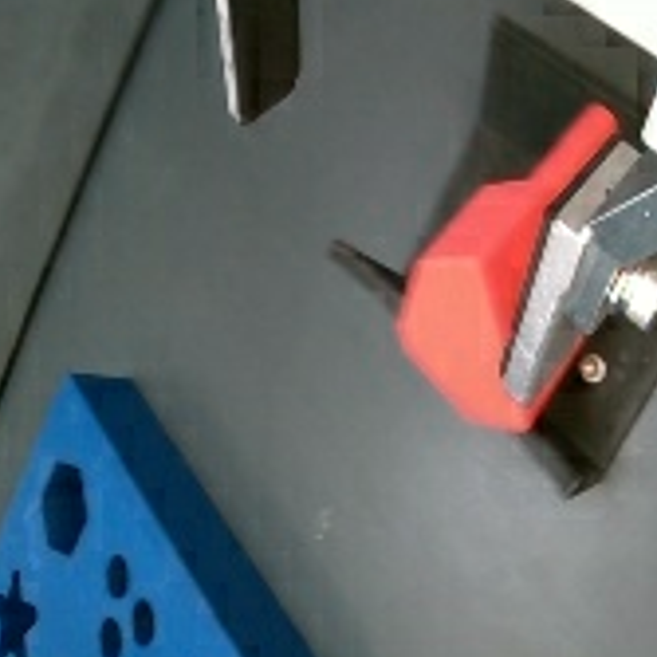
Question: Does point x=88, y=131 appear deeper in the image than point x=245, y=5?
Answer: Yes

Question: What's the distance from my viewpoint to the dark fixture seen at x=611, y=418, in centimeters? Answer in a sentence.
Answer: Measured from the camera, the dark fixture seen at x=611, y=418 is 26.0 cm away.

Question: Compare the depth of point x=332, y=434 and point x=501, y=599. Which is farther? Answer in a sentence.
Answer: When point x=332, y=434 and point x=501, y=599 are compared by camera distance, the farther is point x=332, y=434.

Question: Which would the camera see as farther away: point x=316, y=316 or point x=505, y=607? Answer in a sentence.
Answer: Between point x=505, y=607 and point x=316, y=316, the one that lies farther from the camera is point x=316, y=316.

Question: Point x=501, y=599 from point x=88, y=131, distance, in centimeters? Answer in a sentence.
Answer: The segment joining point x=501, y=599 and point x=88, y=131 has a length of 36.5 cm.

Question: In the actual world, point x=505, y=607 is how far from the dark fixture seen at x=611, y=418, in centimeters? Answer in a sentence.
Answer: The Euclidean distance from point x=505, y=607 to the dark fixture seen at x=611, y=418 measures 8.2 cm.

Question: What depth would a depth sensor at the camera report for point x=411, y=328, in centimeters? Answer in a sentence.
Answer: The distance between the lens and point x=411, y=328 is 23.1 cm.

